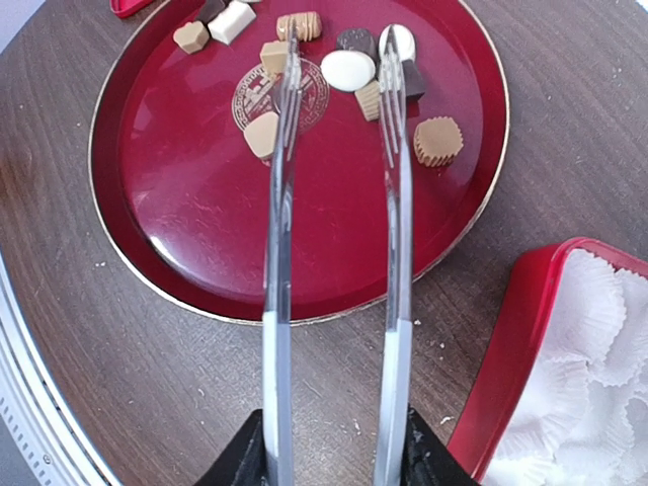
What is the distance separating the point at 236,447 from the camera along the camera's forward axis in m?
0.07

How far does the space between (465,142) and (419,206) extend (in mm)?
54

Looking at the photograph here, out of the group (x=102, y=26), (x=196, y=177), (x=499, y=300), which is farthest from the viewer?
(x=102, y=26)

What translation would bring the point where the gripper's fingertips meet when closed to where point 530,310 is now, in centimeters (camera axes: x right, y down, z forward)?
(10.0, -1.9, 5.9)

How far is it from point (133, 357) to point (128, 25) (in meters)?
0.32

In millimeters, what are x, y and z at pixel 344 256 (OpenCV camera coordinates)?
(9, 10, 205)

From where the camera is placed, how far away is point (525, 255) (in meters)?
0.18

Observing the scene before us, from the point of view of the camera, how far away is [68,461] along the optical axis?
21.0cm

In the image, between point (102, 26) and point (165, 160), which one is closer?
point (165, 160)

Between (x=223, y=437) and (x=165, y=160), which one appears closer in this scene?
(x=223, y=437)

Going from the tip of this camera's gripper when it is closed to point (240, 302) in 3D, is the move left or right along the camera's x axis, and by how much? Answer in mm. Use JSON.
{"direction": "left", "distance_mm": 56}

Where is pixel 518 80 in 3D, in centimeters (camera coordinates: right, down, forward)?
(14.1, -11.9, 20.9)

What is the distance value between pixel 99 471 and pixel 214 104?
1.064 feet

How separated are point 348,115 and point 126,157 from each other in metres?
0.17

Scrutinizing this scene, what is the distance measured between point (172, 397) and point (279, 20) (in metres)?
0.28

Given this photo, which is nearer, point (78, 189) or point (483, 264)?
point (483, 264)

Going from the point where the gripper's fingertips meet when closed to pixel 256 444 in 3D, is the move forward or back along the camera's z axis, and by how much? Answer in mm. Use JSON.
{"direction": "back", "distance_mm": 19}

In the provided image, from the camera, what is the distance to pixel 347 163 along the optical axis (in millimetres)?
212

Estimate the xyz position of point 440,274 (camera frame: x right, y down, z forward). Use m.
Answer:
(0.067, 0.021, 0.200)

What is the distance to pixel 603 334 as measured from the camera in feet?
0.52

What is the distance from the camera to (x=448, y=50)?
0.21 meters

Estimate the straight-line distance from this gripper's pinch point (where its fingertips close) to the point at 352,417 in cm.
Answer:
11.6

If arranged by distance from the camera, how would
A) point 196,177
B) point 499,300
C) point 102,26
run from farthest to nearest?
point 102,26
point 196,177
point 499,300

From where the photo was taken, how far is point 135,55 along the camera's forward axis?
23.2cm

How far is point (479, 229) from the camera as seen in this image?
200 millimetres

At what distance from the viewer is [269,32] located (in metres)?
0.23

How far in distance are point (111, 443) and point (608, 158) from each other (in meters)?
0.45
